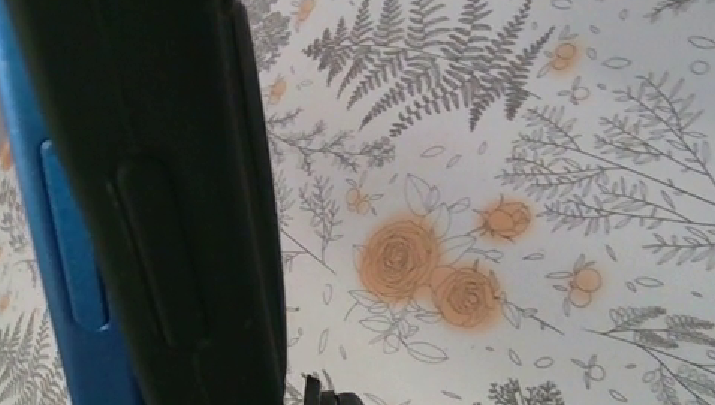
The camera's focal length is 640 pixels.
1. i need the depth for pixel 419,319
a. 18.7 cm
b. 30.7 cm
b
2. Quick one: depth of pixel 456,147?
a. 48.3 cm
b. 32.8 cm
b
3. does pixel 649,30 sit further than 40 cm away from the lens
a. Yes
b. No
b
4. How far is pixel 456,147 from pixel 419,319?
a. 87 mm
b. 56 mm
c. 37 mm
a
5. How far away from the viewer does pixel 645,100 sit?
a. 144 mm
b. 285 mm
b
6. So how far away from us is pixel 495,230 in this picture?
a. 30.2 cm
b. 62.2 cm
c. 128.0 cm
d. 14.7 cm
a
